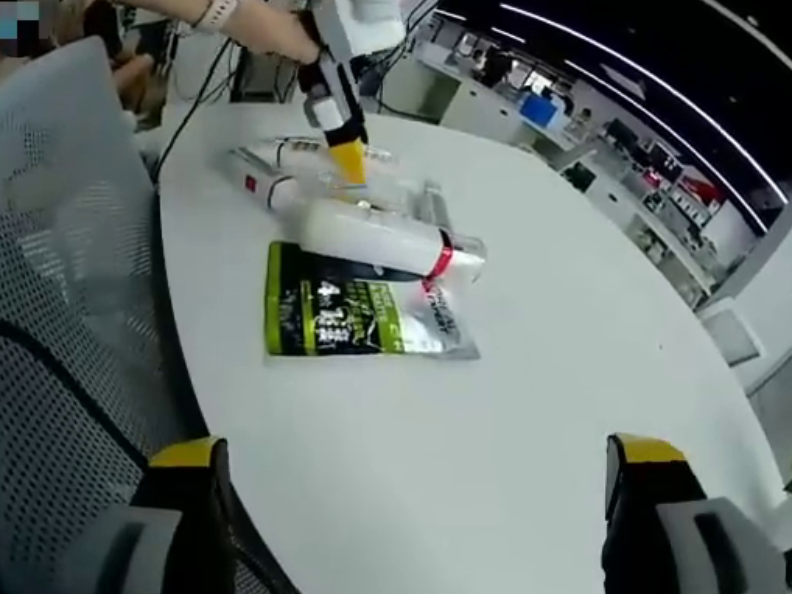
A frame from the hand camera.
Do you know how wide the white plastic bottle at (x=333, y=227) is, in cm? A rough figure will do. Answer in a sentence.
I'd estimate 5 centimetres.
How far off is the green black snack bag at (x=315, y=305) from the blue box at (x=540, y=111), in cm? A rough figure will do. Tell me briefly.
Somewhere around 303 centimetres.
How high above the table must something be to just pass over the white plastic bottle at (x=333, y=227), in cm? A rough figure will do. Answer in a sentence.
It reaches 4 centimetres.
